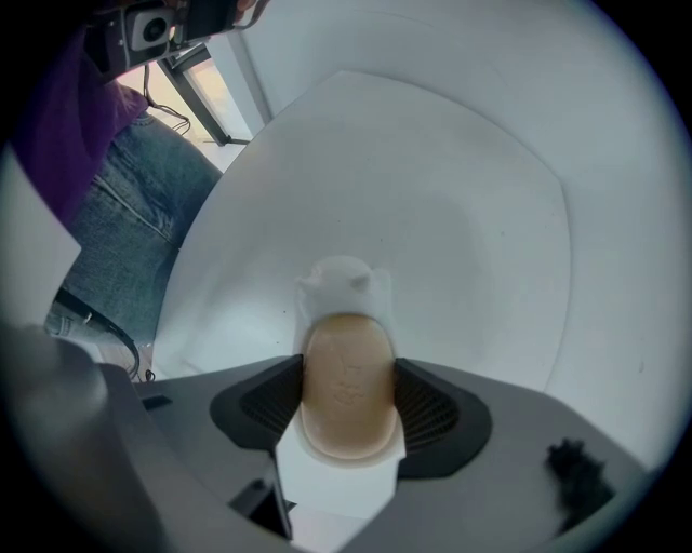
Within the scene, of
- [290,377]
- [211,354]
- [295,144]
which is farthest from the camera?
[295,144]

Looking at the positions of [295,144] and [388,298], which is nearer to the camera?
[388,298]

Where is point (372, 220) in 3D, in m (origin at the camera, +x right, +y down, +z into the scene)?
(0.026, -0.058, 0.164)

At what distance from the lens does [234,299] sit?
15.5 cm

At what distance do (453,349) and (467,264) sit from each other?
0.314 feet

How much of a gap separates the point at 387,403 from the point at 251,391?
0.08 metres

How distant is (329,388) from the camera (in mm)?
82

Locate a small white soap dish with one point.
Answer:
[341,286]

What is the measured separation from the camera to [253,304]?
155 millimetres

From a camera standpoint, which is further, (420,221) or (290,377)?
(420,221)

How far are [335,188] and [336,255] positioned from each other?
0.08m

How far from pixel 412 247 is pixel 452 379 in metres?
0.13

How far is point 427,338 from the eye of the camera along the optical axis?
15.1cm

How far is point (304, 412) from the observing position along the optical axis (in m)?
0.09

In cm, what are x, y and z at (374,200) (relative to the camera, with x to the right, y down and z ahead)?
(2.9, -8.3, 16.7)

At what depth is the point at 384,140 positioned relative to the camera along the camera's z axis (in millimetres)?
178

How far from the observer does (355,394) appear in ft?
0.26

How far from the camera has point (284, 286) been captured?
0.516ft

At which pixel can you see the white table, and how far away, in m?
[454,217], 0.166 m
